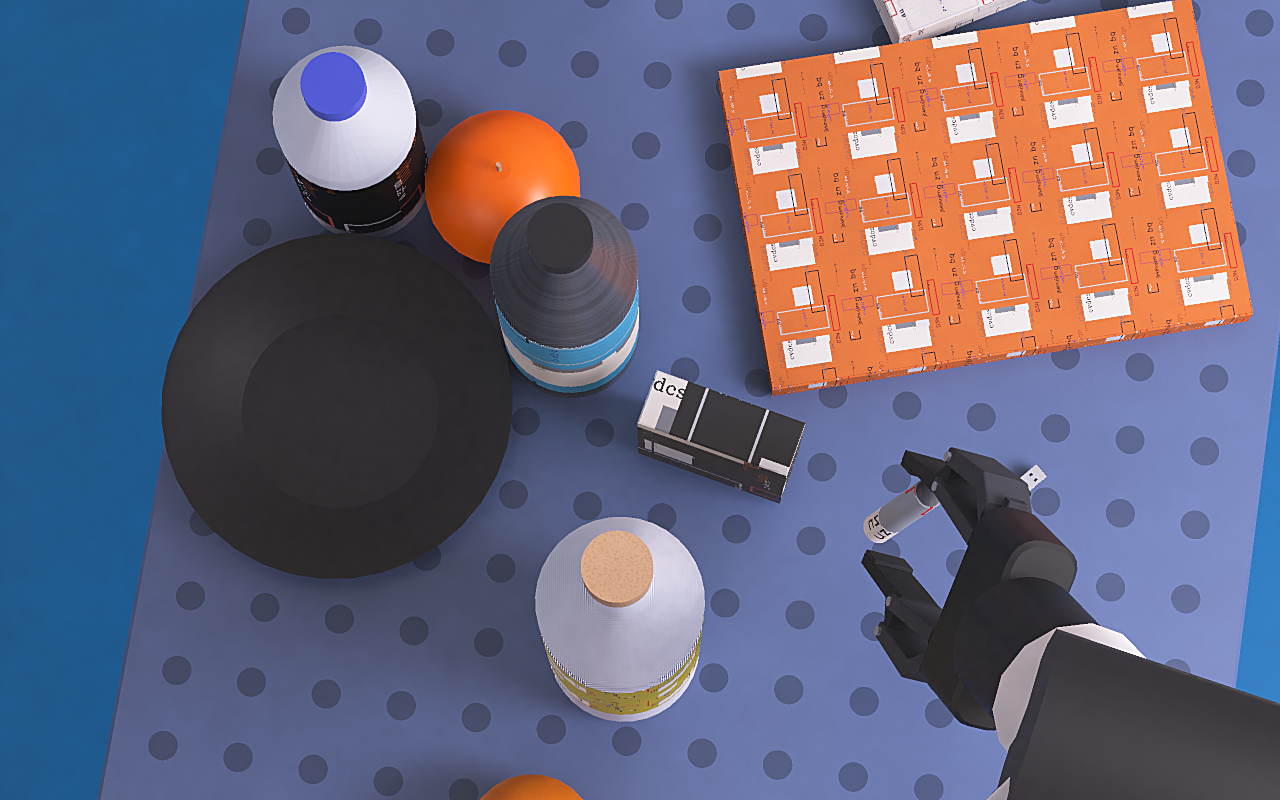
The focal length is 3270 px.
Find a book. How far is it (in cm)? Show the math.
Position in the image: (983, 197)
Endpoints: (744, 234), (1222, 158)
Apparent size = √((1222 − 744)² + (234 − 158)²) = 484 px
Real size ≈ 24.8 cm
Distance = focal length × real size ÷ apparent size = 3270 × 24.8 ÷ 484 = 167.6 cm
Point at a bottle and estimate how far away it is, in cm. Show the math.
Position in the image: (621, 617)
Endpoints: (537, 619), (702, 619)
Apparent size = 702 − 537 = 165 px
Real size ≈ 7.3 cm
Distance = focal length × real size ÷ apparent size = 3270 × 7.3 ÷ 165 = 144.7 cm
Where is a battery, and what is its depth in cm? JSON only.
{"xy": [900, 512], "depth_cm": 151.7}
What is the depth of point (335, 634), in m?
1.65
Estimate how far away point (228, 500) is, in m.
1.65
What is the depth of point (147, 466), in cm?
235.2
